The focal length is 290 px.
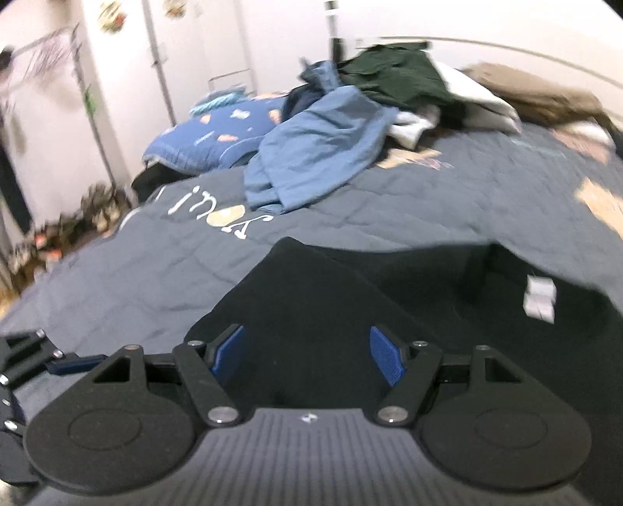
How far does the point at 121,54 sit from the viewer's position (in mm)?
1079

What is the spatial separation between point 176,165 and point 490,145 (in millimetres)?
823

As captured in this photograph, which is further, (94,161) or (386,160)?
(94,161)

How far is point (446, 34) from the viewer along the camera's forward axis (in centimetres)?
93.9

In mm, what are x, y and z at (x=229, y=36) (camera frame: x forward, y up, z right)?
(1577, 1634, -574)

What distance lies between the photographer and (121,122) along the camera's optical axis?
129.6 centimetres

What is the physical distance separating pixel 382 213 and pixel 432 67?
0.509 metres

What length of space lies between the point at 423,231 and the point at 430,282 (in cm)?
11.7

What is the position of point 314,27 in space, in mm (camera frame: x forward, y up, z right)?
(1380, 1463, 35)

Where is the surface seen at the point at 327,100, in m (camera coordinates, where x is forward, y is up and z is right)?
(0.496, 0.308, 0.036)

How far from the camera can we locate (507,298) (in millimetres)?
240

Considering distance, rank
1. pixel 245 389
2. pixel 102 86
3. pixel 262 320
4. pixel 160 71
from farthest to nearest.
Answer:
pixel 160 71
pixel 102 86
pixel 262 320
pixel 245 389

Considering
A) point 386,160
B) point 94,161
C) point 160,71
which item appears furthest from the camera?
point 94,161

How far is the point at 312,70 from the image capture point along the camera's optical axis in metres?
0.527

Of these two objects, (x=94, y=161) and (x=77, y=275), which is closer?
(x=77, y=275)

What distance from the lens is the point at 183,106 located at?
5.126 feet

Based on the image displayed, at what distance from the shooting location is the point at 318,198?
444 mm

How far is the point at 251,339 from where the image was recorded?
239mm

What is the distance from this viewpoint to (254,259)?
34.6cm

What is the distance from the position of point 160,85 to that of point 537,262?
6.393 ft

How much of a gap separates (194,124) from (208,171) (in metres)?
0.199

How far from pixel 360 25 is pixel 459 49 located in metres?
0.590

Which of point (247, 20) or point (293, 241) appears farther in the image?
point (247, 20)
